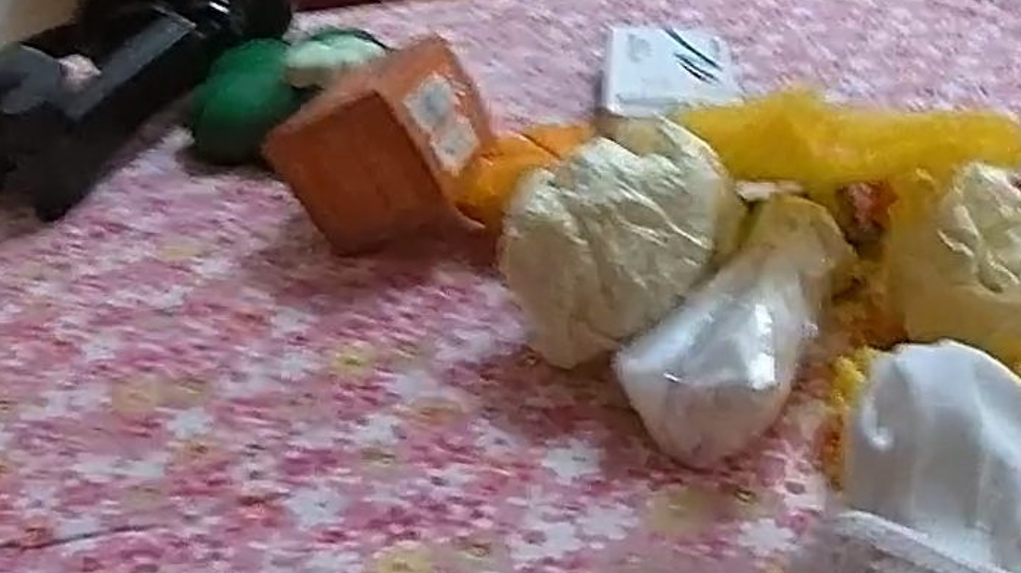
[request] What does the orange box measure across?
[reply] 6 cm
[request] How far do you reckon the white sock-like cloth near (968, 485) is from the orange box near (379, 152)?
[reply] 18 cm
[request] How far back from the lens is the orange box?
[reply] 24 cm
